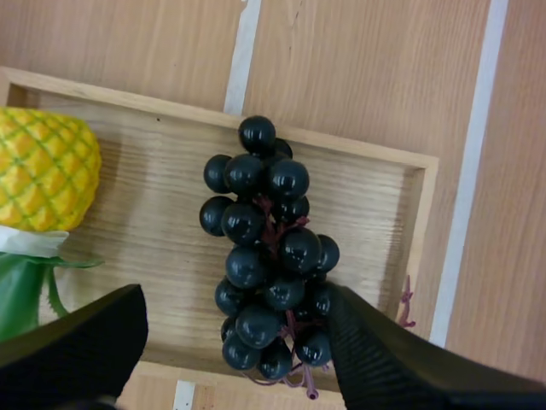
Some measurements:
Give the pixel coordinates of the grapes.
[270, 256]
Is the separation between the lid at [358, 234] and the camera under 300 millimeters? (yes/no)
Not in frame
